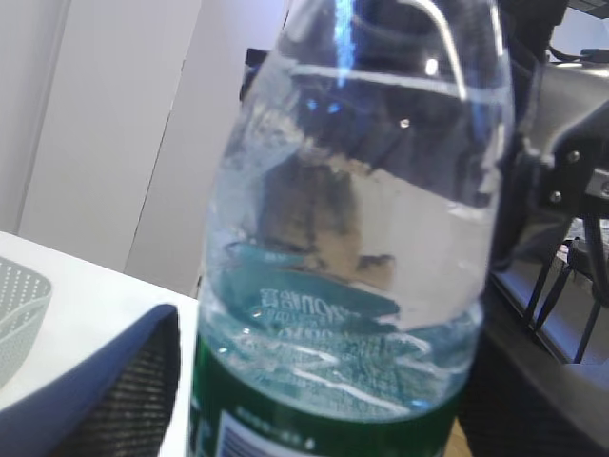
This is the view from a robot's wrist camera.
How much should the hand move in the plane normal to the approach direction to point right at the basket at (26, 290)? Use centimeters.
left by 27.7; down by 16.4
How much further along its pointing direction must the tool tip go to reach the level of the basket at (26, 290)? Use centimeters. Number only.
30.0
